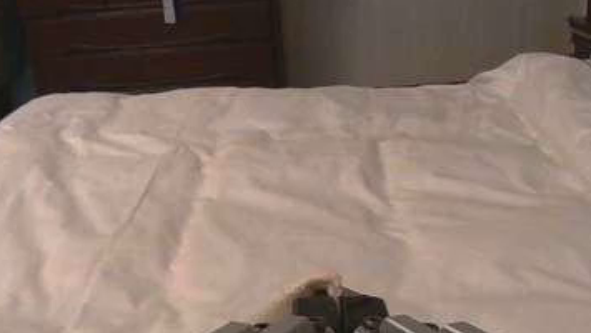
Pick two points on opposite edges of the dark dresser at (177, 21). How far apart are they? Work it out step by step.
True size ≈ 114.1 cm
Edges: (26, 31), (278, 15)
Size in the image = √((278 - 26)² + (31 - 15)²) = 253 px
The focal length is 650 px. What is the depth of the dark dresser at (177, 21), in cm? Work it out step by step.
Depth = focal length · true size / size in the image = 650 · 114.1 / 253 = 293.1 cm
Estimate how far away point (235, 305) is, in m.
0.678
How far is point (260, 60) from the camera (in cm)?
297.0
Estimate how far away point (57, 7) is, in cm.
289.1
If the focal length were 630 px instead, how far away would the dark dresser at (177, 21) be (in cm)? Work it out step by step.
Depth = focal length · true size / size in the image = 630 · 114.1 / 253 = 284.1 cm
